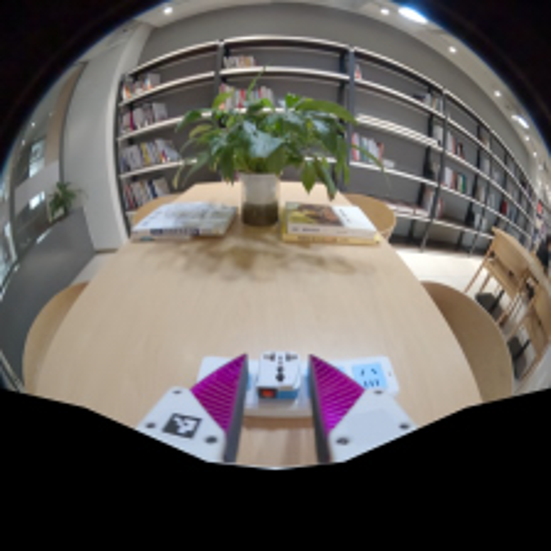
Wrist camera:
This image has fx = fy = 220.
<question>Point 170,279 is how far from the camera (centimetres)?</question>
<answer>It's 34.7 cm away.</answer>
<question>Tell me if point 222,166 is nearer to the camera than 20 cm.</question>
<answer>No.</answer>
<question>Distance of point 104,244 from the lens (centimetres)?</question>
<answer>I'd estimate 189.2 cm.</answer>
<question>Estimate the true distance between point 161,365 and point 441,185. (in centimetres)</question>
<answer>Roughly 257.0 cm.</answer>
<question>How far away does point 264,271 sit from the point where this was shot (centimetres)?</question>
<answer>Close to 37.2 cm.</answer>
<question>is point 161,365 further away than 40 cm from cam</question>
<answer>No.</answer>
